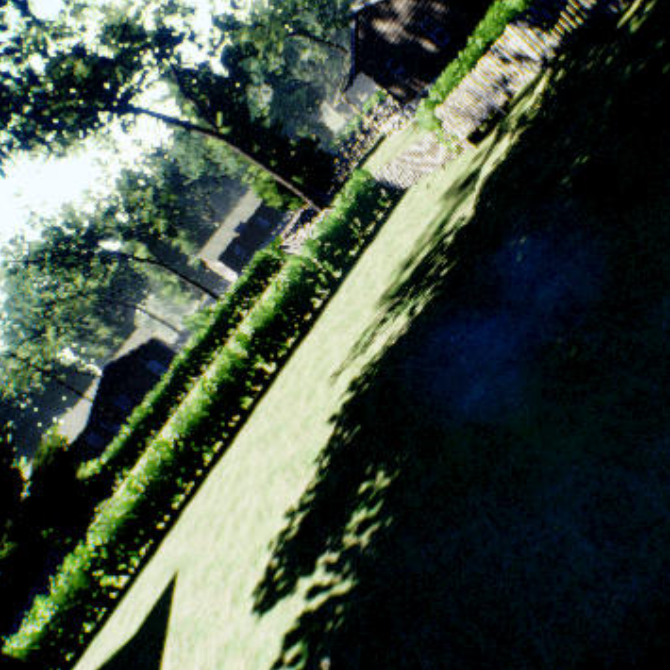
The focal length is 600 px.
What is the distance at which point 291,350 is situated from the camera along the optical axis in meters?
23.7

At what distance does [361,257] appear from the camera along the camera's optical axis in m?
23.4

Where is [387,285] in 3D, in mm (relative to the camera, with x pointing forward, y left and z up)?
(17338, -1577, 1449)

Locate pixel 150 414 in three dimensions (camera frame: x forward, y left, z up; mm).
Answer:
(47202, 13071, -5493)

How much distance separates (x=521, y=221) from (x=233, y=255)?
242 feet

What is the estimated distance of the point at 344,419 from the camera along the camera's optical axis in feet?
44.3

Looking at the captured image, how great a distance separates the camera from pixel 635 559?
4969 mm

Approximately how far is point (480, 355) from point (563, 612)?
15.7ft

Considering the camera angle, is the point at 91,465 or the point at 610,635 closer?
the point at 610,635

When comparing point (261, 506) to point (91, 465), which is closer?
point (261, 506)

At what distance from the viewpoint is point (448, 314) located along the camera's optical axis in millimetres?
11943

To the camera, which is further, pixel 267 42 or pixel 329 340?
pixel 267 42

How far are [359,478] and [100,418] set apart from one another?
69.4m

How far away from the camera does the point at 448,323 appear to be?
11640 millimetres

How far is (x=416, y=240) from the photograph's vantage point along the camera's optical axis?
58.3 feet

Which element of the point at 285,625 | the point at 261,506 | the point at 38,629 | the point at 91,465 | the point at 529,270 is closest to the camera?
the point at 529,270

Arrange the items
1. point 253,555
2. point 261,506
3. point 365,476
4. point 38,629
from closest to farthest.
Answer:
point 365,476
point 253,555
point 261,506
point 38,629

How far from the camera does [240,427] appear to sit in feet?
74.6

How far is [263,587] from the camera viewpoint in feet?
38.6

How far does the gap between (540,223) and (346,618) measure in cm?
657

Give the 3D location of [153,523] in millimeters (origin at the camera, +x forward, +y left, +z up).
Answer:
(22632, 6001, -6319)

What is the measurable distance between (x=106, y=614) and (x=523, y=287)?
19142mm

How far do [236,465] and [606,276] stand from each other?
14646 millimetres
